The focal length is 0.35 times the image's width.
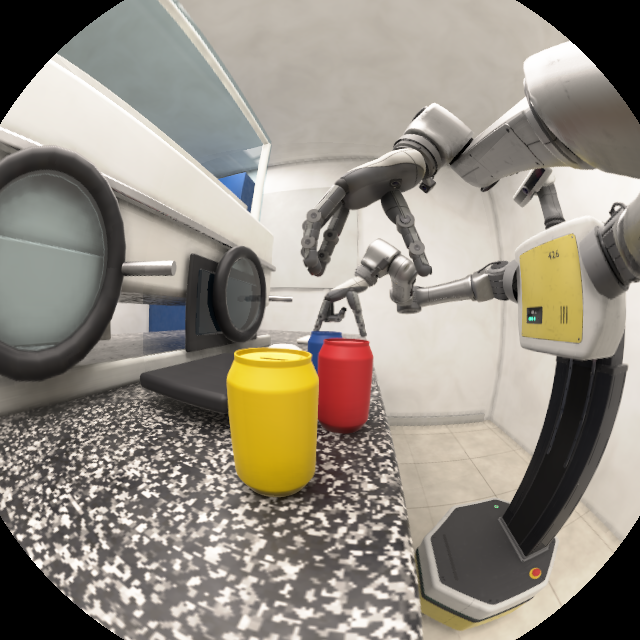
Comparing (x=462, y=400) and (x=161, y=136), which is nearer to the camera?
(x=161, y=136)

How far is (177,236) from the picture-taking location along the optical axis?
37.1cm

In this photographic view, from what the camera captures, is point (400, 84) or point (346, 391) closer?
point (346, 391)

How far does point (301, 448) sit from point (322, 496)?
0.047m

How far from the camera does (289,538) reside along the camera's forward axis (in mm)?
84

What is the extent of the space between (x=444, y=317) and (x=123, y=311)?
318.3cm

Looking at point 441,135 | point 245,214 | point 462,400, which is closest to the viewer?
point 441,135

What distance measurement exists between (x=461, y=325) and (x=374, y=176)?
203.3 cm

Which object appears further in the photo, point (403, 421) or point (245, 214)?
point (403, 421)

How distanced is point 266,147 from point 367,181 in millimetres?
900

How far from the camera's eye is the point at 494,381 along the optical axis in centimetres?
172.6

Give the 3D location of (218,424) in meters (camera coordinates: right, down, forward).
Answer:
(-0.114, 0.117, 0.217)

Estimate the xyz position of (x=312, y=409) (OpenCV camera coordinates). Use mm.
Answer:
(-4, 53, 128)

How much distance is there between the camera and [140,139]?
21.0cm

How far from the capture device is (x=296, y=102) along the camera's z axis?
120.0cm

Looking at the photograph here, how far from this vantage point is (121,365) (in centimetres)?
25.4

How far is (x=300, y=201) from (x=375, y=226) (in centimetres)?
78.3

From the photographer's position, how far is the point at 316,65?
2.694 feet

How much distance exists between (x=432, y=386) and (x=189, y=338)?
2029 millimetres

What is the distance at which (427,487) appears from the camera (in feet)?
3.242

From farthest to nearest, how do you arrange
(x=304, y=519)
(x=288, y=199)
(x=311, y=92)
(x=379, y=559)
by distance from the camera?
1. (x=288, y=199)
2. (x=311, y=92)
3. (x=304, y=519)
4. (x=379, y=559)

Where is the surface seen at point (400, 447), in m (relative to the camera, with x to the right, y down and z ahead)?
(0.630, 0.998, 1.500)

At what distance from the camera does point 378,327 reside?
1944 millimetres
